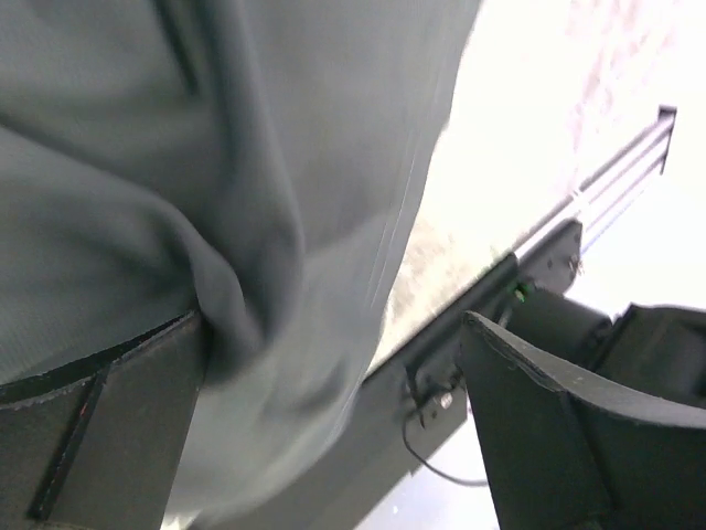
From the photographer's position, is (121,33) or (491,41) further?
(491,41)

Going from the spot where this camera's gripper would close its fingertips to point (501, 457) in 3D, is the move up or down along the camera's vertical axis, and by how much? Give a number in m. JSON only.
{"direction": "down", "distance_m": 0.030}

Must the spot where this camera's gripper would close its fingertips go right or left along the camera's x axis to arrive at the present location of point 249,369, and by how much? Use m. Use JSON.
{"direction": "left", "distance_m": 0.031}

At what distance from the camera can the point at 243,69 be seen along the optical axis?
0.13 m

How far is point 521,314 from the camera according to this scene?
0.30 metres

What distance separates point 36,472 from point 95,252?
3.00 inches

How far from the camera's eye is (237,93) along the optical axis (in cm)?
13.4

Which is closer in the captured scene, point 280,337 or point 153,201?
point 153,201

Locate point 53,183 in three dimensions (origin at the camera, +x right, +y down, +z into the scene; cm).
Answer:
(-8.1, -2.3, 11.6)

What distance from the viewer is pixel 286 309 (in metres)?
0.16

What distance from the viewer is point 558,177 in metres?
0.31

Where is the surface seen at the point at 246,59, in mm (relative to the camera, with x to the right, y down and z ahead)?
(-32, -65, 133)

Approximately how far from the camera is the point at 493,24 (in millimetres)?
205

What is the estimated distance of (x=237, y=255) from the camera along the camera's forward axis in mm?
147

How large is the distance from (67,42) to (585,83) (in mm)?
294

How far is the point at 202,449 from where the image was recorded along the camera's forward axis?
0.17 metres

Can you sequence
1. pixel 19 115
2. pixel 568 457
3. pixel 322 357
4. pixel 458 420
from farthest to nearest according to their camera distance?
pixel 458 420 → pixel 322 357 → pixel 19 115 → pixel 568 457

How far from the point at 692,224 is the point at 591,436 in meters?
0.51

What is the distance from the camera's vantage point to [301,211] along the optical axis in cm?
17.2

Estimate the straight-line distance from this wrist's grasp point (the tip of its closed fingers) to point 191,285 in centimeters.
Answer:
5.1

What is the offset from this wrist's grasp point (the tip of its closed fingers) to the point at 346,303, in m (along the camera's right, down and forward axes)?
(0.004, -0.001, 0.058)

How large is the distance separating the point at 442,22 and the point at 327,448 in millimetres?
219

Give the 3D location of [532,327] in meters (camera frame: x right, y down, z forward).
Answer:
(0.121, 0.040, 0.287)

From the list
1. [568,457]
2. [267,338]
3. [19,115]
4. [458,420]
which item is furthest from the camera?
[458,420]

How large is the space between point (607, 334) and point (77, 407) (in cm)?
28.2

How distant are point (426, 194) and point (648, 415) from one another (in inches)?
6.63

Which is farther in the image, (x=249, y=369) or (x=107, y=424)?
(x=249, y=369)
